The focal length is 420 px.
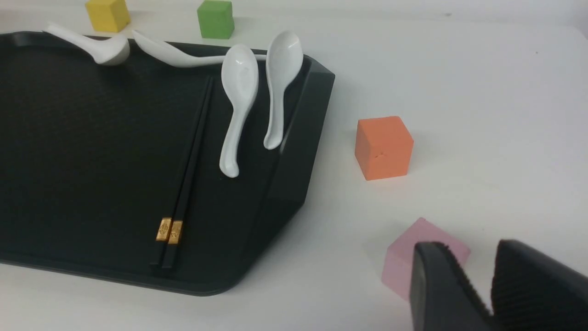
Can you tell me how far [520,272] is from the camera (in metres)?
0.095

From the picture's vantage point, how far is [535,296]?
0.291ft

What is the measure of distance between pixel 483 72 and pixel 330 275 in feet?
1.073

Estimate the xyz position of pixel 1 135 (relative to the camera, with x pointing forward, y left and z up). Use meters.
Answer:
(0.366, 0.264, 0.033)

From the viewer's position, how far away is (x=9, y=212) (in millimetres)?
312

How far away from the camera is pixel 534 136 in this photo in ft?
1.270

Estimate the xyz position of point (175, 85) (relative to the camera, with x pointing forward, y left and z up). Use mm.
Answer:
(444, 136, 93)

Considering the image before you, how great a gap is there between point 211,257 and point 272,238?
0.150 ft

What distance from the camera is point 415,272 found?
0.320 feet

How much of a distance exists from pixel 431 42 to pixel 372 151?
0.933 feet

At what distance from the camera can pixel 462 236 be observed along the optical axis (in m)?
0.301

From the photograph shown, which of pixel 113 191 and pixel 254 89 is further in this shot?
pixel 254 89

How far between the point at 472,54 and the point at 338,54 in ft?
0.529

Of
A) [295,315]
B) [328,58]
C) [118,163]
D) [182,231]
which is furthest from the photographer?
[328,58]

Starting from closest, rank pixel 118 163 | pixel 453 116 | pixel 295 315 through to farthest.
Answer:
pixel 295 315, pixel 118 163, pixel 453 116

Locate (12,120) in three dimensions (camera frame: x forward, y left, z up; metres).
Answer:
(0.381, 0.264, 0.048)

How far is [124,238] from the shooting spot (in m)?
0.295

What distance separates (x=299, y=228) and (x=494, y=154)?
19.1 cm

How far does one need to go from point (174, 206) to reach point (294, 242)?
96 mm

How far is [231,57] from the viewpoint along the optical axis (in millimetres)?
427

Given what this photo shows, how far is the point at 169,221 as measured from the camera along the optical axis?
0.991 ft

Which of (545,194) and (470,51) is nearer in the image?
(545,194)
